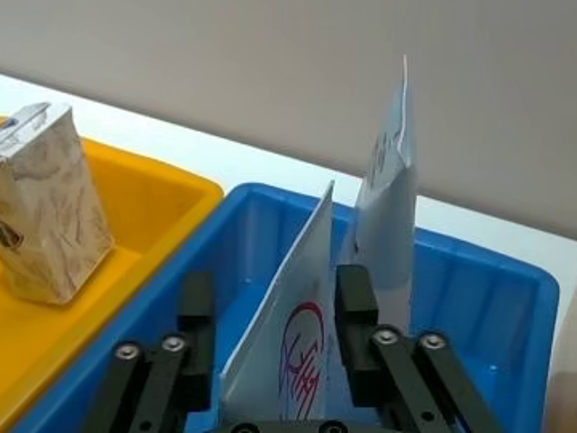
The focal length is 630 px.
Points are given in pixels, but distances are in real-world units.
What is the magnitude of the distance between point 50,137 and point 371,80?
0.729 feet

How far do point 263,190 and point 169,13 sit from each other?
20.2 centimetres

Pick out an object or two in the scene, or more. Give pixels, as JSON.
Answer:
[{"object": "taller tube", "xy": [388, 180]}]

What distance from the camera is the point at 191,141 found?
1.674 ft

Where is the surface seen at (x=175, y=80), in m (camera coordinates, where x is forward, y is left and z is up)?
(0.509, 0.092, 0.110)

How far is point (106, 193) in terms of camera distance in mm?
382

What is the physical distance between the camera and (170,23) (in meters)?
0.480

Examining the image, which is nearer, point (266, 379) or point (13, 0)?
point (266, 379)

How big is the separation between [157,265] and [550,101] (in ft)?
0.854

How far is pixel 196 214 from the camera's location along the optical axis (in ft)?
1.100

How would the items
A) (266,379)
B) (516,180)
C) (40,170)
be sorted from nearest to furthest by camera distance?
(266,379) → (40,170) → (516,180)

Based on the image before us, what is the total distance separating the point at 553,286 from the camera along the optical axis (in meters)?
0.303

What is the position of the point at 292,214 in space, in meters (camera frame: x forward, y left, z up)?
(0.344, -0.002, 0.001)

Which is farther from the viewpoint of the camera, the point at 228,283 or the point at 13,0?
the point at 13,0

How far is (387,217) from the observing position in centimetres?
19.7

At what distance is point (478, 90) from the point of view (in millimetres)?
410

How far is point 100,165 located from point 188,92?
0.160 meters

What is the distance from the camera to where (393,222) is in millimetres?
197
